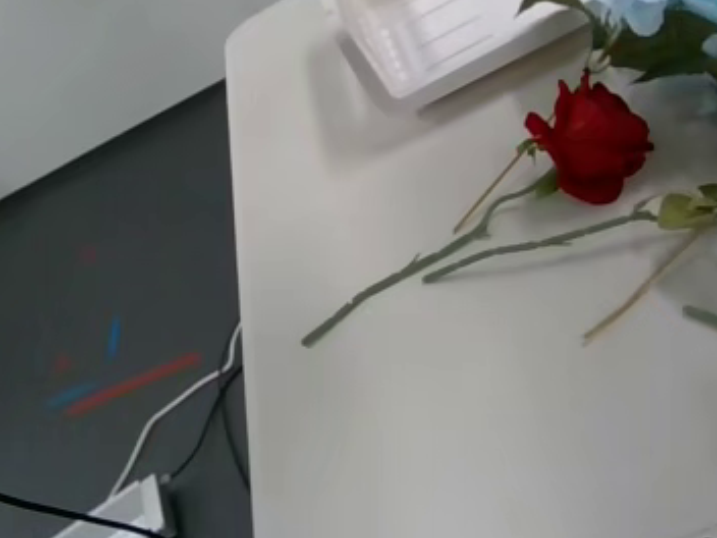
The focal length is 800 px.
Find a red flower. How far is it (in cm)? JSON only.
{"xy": [593, 143], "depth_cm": 55.5}
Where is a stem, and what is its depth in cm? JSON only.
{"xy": [638, 217], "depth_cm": 55.5}
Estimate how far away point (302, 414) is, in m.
0.581
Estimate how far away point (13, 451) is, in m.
1.948
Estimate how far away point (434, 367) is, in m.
0.552
